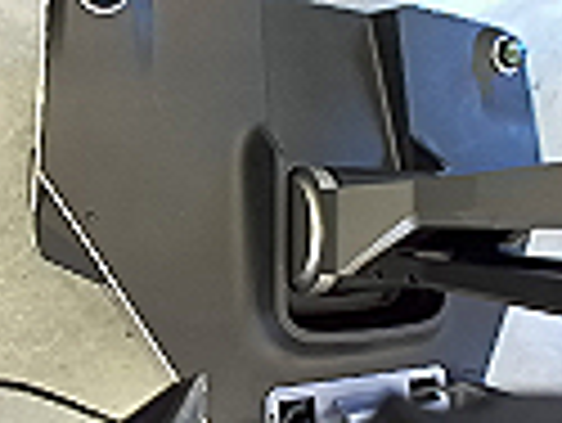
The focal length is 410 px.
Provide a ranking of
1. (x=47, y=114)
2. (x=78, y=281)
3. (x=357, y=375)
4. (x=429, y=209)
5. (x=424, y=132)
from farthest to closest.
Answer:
(x=78, y=281) → (x=424, y=132) → (x=357, y=375) → (x=47, y=114) → (x=429, y=209)

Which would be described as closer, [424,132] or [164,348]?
[164,348]

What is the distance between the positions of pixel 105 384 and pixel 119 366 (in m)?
0.035

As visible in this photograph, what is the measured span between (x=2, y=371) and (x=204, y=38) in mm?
593

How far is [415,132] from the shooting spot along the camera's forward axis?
1.727 ft

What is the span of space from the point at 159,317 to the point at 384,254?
0.690 feet

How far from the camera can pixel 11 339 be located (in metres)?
0.628

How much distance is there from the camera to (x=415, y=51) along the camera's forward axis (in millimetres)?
549

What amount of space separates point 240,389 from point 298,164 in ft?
0.834

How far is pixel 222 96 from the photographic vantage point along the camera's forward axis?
430mm

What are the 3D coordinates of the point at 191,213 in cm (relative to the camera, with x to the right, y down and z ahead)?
(-8.9, 0.2, 39.9)

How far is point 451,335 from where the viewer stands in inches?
19.47

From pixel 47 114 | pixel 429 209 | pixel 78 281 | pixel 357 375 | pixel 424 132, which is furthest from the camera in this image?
pixel 78 281

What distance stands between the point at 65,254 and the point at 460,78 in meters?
0.544

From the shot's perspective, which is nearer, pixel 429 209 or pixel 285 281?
pixel 429 209

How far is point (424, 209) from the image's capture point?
28.0 centimetres

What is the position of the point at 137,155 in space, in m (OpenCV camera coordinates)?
(-0.140, -0.055, 0.391)

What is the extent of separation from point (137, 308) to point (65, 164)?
5.86 inches

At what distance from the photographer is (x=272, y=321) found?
1.338 feet

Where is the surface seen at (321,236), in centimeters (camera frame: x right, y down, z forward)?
(3.5, 2.2, 35.8)

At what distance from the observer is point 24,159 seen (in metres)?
0.633

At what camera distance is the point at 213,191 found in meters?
0.410

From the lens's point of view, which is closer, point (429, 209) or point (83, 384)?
point (429, 209)
